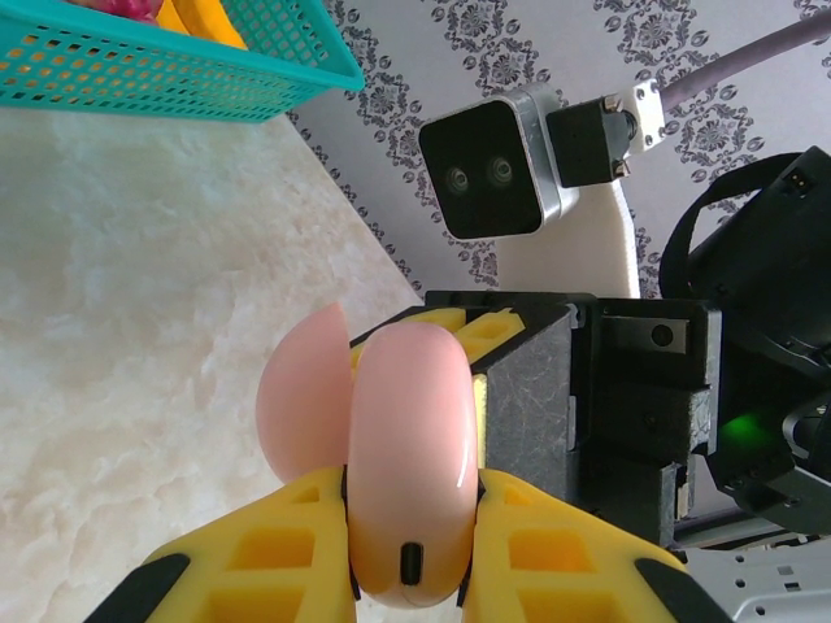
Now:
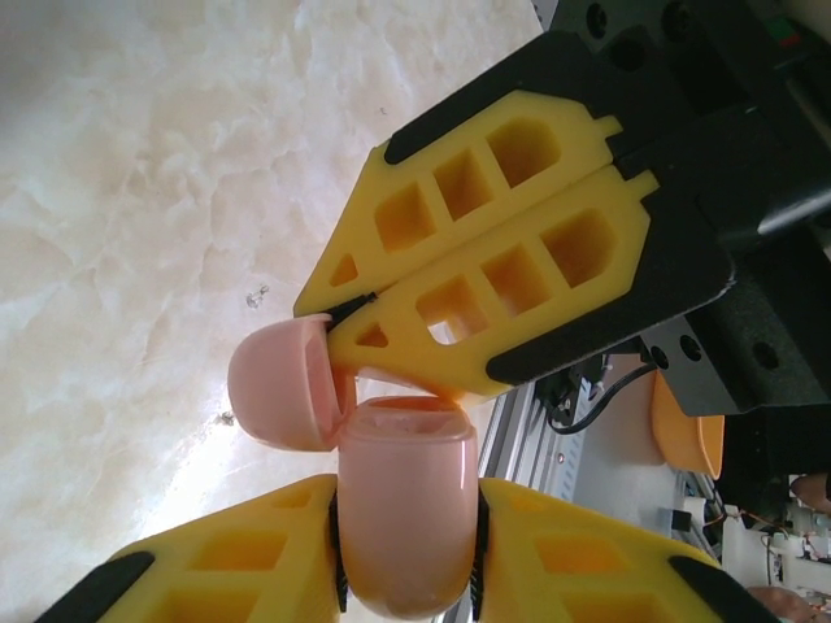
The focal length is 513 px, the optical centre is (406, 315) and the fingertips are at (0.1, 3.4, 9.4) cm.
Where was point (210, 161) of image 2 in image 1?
[87, 494]
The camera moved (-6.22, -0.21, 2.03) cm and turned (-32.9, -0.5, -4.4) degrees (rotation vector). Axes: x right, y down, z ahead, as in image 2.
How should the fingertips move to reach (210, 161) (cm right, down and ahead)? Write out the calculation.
In image 1: (87, 494)
Lens distortion: small
Without the rotation = (87, 494) rotated by (32.9, 0.5, 4.4) degrees = (97, 166)
Disparity in x = 97 − 210 = -113 px
Pixels from centre = 97 − 406 = -309 px
Depth = (focal length × move right − pixels from centre × move ahead) ÷ disparity = (513 × (-6.22) − (-309) × 2.03) ÷ (-113) = (-3190.86 − (-627.27)) ÷ (-113) = -2563.59 ÷ (-113) = 22.7 cm
Right of the camera = (x − centre x) × depth ÷ focal length = (210 − 406) × 22.7 ÷ 513 = -8.7 cm
Down from the camera = (y − centre y) × depth ÷ focal length = (161 − 315) × 22.7 ÷ 513 = -6.8 cm
Offset = (right, down, depth) − fingertips = (-8.7, -6.8, 22.7) − (0.1, 3.4, 9.4) = (-8.8, -10.2, 13.3) cm
Between the fingers? no
